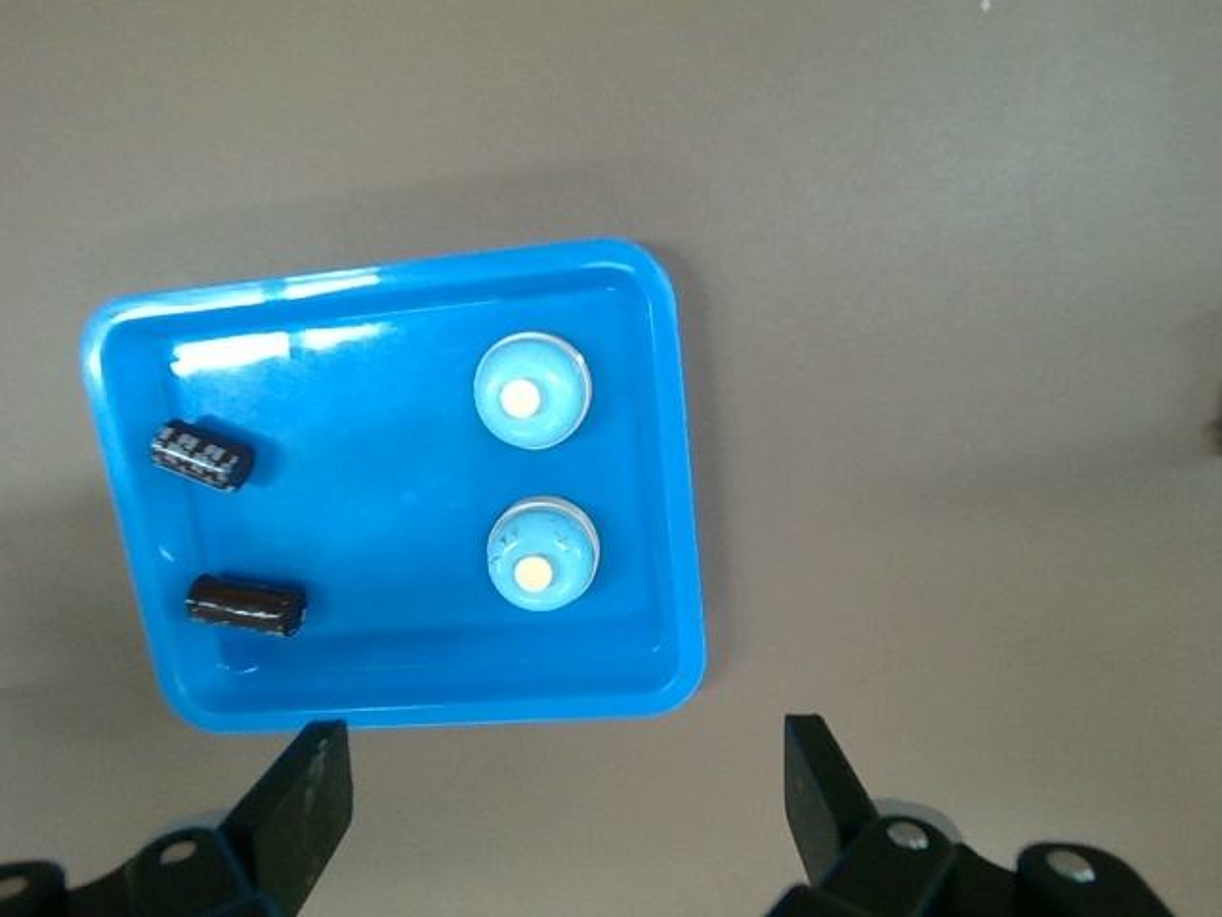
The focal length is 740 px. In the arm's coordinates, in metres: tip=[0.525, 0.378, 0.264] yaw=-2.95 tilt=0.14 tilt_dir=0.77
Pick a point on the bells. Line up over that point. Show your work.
Bells: at (526, 394)
Where the gripper would land: (647, 478)
Error right in the picture ≈ -0.058 m
Error up in the picture ≈ 0.051 m
Picture right, in the arm's axes = (cos(yaw), sin(yaw)) = (cos(-2.95), sin(-2.95)) = (-0.982, -0.190)
Picture up, in the arm's axes = (-sin(yaw), cos(yaw)) = (0.190, -0.982)
Move = error right × picture right + error up × picture up = -0.058 × (-0.982, -0.190) + 0.051 × (0.190, -0.982) = (0.067, -0.039) m
Goal = tip + move = (0.525, 0.378) + (0.067, -0.039) = (0.592, 0.339) m
Length of the move = √(0.067² + (-0.039)²) = 0.078 m
Lined up before the move (within 0.02 m)? 0.078 ≥ 0.02, so no
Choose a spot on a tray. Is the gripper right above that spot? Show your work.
Tray: at (678, 478)
Where the gripper would land: (647, 478)
Error right in the picture ≈ 0.017 m
Error up in the picture ≈ 0.006 m
Picture right, in the arm's axes = (cos(yaw), sin(yaw)) = (cos(-2.95), sin(-2.95)) = (-0.982, -0.190)
Picture up, in the arm's axes = (-sin(yaw), cos(yaw)) = (0.190, -0.982)
Move = error right × picture right + error up × picture up = 0.017 × (-0.982, -0.190) + 0.006 × (0.190, -0.982) = (-0.016, -0.009) m
Goal = tip + move = (0.525, 0.378) + (-0.016, -0.009) = (0.509, 0.369) m
Length of the move = √((-0.016)² + (-0.009)²) = 0.018 m
Lined up (within 0.02 m)? 0.018 < 0.02, so yes
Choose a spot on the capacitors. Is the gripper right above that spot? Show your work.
Capacitors: at (249, 606)
Where the gripper would land: (647, 478)
Error right in the picture ≈ -0.229 m
Error up in the picture ≈ -0.072 m
Picture right, in the arm's axes = (cos(yaw), sin(yaw)) = (cos(-2.95), sin(-2.95)) = (-0.982, -0.190)
Picture up, in the arm's axes = (-sin(yaw), cos(yaw)) = (0.190, -0.982)
Move = error right × picture right + error up × picture up = -0.229 × (-0.982, -0.190) + (-0.072) × (0.190, -0.982) = (0.211, 0.114) m
Goal = tip + move = (0.525, 0.378) + (0.211, 0.114) = (0.736, 0.492) m
Length of the move = √(0.211² + 0.114²) = 0.240 m
Lined up (within 0.02 m)? 0.240 ≥ 0.02, so no
